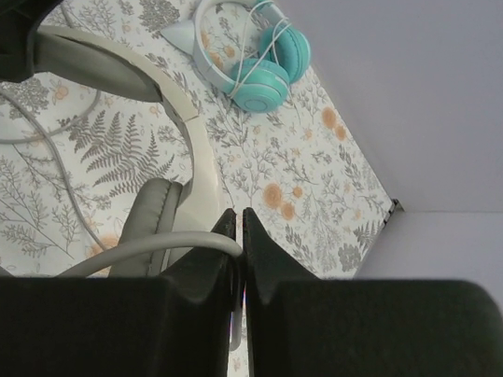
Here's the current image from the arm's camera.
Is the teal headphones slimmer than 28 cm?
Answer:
yes
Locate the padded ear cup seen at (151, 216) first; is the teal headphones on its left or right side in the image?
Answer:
right
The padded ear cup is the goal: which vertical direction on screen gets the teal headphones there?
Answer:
down
